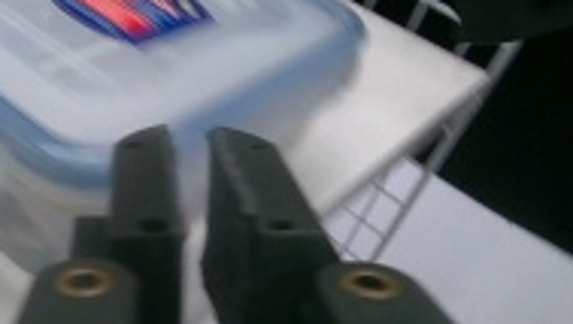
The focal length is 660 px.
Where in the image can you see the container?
[110, 65]

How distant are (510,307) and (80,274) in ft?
1.627

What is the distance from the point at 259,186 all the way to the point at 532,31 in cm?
12.0

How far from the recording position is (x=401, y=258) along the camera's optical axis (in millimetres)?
526

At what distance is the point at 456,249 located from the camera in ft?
1.822

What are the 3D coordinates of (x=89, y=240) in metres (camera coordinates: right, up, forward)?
(-0.027, -0.011, 0.086)

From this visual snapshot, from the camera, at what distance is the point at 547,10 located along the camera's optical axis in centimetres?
18.7

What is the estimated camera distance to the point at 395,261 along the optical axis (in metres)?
0.521

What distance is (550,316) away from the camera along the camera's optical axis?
20.85 inches

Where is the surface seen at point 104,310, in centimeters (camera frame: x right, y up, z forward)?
(-1.9, -1.6, 6.7)

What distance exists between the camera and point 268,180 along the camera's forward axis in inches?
3.84

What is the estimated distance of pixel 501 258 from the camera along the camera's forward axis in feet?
1.853

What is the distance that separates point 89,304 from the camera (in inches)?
2.67

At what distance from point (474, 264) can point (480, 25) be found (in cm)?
38.8

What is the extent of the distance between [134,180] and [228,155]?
0.65 inches
